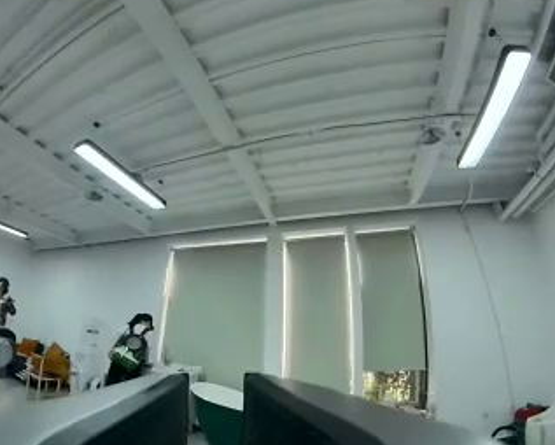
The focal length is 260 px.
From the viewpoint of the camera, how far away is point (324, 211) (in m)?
3.553

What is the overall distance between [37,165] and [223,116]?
223.3 cm

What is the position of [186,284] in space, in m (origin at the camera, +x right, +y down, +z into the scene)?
(-1.266, 0.880, 3.494)

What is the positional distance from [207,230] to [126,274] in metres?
1.422

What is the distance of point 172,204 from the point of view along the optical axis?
11.584 ft

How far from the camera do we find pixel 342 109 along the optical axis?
2.482 m

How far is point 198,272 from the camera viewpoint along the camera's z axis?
3569 millimetres

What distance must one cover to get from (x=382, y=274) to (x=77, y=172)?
405.6 centimetres

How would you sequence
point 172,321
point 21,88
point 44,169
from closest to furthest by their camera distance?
1. point 21,88
2. point 44,169
3. point 172,321

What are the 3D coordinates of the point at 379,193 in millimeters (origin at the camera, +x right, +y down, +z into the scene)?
(1341, -383, 3514)

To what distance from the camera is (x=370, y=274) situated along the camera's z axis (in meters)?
3.333

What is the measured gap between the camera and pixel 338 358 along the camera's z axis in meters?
3.004

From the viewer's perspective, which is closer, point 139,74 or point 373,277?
point 139,74

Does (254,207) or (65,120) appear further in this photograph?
(254,207)

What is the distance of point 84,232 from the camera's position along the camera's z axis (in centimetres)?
379.3

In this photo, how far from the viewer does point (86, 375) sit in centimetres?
249.8

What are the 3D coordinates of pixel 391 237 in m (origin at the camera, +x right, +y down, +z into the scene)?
(1.501, 0.181, 3.479)

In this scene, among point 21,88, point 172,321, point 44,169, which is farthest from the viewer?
point 172,321

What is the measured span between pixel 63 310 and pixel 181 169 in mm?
3010

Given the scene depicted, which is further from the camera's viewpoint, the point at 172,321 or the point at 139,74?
the point at 172,321

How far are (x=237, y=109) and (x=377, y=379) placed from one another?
10.727ft

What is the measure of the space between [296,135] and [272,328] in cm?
228.7

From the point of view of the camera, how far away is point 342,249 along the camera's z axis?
355.5 cm
